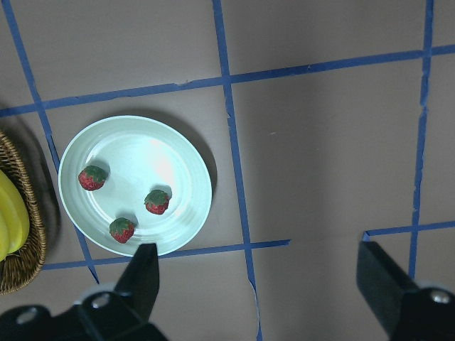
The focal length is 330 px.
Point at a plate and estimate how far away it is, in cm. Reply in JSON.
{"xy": [146, 156], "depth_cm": 43.2}
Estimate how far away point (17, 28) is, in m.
0.386
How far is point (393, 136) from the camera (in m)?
0.423
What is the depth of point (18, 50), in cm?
39.5
